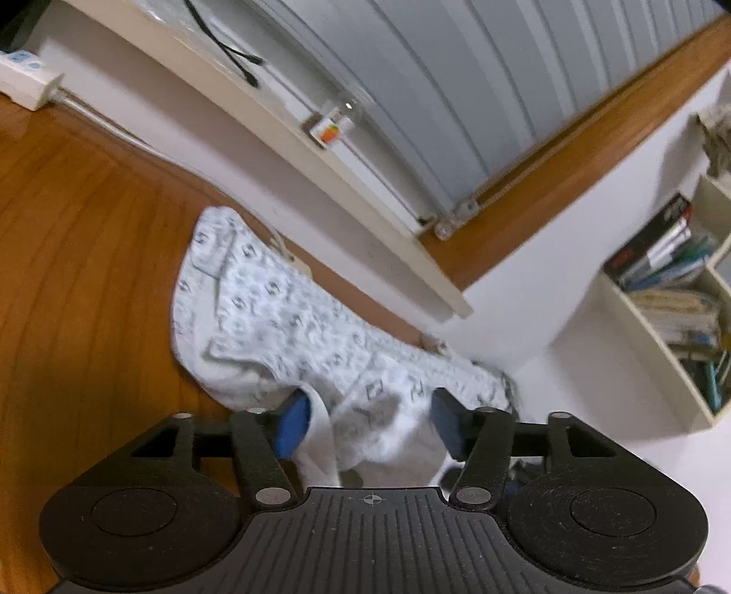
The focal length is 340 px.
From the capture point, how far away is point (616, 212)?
0.626m

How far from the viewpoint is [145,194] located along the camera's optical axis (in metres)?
0.230

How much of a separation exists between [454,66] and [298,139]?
268mm

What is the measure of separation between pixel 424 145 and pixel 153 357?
0.459 metres

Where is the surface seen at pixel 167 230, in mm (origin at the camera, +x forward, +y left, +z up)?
(232, 165, 66)

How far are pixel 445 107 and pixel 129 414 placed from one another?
0.513 m

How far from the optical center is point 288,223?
415mm

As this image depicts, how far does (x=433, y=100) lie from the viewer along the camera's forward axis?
41.5cm

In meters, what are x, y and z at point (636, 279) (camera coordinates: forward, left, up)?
(0.717, -0.710, 0.090)

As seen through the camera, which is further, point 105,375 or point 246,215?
point 246,215

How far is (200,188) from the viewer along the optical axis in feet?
1.030

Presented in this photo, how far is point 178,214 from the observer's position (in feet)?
0.838

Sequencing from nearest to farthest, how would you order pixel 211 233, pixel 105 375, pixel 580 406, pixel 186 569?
pixel 186 569, pixel 105 375, pixel 211 233, pixel 580 406

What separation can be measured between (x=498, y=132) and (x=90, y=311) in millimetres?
582

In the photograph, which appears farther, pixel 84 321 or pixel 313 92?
pixel 313 92

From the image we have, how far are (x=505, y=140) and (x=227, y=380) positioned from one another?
0.552 meters

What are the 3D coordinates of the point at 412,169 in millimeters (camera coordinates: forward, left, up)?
(490, -60, 221)

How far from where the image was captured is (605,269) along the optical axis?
764 mm

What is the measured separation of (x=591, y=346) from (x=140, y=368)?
3.692 feet

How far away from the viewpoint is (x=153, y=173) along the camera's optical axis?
0.828 feet

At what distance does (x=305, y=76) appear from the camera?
35.1 cm

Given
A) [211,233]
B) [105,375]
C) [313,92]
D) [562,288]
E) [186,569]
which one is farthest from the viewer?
[562,288]

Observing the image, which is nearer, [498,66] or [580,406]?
[498,66]
